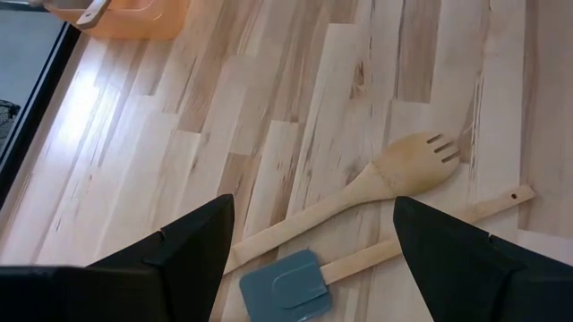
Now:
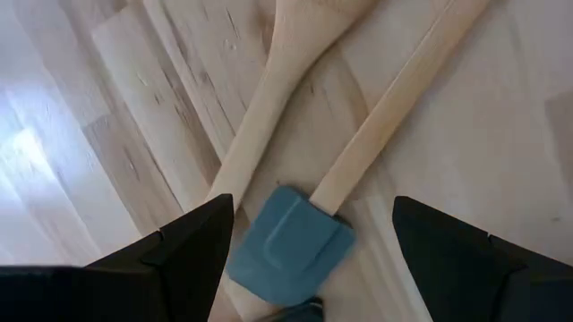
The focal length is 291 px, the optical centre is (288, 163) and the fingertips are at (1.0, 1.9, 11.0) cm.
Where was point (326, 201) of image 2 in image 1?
[328, 274]
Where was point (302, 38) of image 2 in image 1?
[367, 189]
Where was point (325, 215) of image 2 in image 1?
[323, 281]
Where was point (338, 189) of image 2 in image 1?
[338, 272]
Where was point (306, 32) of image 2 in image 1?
[370, 187]
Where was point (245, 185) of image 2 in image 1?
[289, 238]
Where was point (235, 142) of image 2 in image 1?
[300, 213]
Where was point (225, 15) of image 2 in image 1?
[337, 156]
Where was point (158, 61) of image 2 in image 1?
[293, 151]
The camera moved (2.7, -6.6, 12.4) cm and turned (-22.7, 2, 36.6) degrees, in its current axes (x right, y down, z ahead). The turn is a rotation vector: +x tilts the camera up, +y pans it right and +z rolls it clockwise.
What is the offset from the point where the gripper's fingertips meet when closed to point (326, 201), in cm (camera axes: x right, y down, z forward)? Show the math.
Same point in image 1: (328, 274)
Lens distortion: small
Without the rotation = (328, 274) rotated by (22.7, -2, -36.6) degrees = (337, 121)
Parallax in y = 121 - 201 = -80 px
Pixels from centre = 121 - 163 = -42 px
Depth = (focal length * move down - pixels from centre * move ahead) / parallax = (291 * (-6.6) - (-42) * 12.4) / (-80) = (-1920.6 - (-520.8)) / (-80) = -1399.8 / (-80) = 17.5 cm
Right of the camera = (x - centre x) * depth / focal length = (326 - 288) * 17.5 / 291 = 2.3 cm
Down from the camera = (y - centre y) * depth / focal length = (201 - 163) * 17.5 / 291 = 2.3 cm
Offset = (right, down, depth) - fingertips = (2.3, 2.3, 17.5) - (1.0, 1.9, 11.0) = (1.3, 0.4, 6.5) cm
Is that point where the fingertips would close? no
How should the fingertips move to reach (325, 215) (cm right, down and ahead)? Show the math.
Same point in image 1: (323, 281)
Lens distortion: small
Without the rotation = (323, 281) rotated by (22.7, -2, -36.6) degrees = (336, 129)
Parallax in y = 129 - 215 = -86 px
Pixels from centre = 129 - 163 = -34 px
Depth = (focal length * move down - pixels from centre * move ahead) / parallax = (291 * (-6.6) - (-34) * 12.4) / (-86) = (-1920.6 - (-421.6)) / (-86) = -1499 / (-86) = 17.4 cm
Right of the camera = (x - centre x) * depth / focal length = (325 - 288) * 17.4 / 291 = 2.2 cm
Down from the camera = (y - centre y) * depth / focal length = (215 - 163) * 17.4 / 291 = 3.1 cm
Offset = (right, down, depth) - fingertips = (2.2, 3.1, 17.4) - (1.0, 1.9, 11.0) = (1.2, 1.2, 6.4) cm
Is that point where the fingertips would close? no
